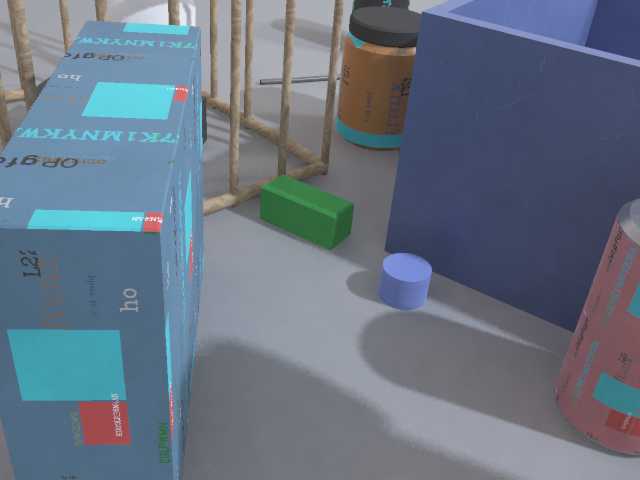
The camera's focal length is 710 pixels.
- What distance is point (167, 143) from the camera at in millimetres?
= 269
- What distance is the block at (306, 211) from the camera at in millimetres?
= 496
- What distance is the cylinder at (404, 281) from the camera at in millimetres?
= 438
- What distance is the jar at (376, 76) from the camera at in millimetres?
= 596
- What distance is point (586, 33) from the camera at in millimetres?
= 729
